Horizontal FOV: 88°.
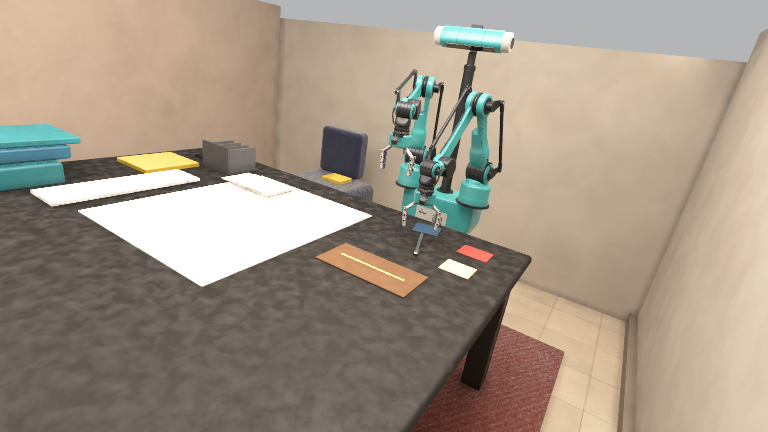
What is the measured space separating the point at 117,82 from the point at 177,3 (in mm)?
742

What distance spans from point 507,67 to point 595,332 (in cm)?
187.8

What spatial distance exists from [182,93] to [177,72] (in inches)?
6.33

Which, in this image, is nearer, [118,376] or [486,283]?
[118,376]

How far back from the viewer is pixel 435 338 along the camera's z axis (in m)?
1.093

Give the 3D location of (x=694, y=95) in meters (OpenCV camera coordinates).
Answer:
(1.783, -0.692, 2.278)

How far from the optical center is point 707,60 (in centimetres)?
221.4

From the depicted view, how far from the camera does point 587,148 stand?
2.630 meters

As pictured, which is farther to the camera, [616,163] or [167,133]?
[167,133]

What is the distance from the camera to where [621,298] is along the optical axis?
8.959ft

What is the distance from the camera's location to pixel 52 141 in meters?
1.710

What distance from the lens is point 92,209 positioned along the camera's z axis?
60.41 inches

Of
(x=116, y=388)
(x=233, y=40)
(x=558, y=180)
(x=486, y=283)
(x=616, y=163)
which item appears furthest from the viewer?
(x=233, y=40)

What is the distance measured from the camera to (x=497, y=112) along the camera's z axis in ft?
9.468

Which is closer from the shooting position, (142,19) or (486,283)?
(486,283)

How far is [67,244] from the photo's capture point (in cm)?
128.5

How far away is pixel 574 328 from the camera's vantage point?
258.5cm

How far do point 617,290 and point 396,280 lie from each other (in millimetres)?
2113

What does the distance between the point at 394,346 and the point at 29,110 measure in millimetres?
2754

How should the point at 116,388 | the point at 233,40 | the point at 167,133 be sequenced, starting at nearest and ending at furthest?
the point at 116,388
the point at 167,133
the point at 233,40

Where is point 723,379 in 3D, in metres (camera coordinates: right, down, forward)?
(0.910, 0.438, 1.064)

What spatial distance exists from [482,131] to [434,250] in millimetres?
579

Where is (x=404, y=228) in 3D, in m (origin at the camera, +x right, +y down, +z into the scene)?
(0.094, 0.057, 1.813)
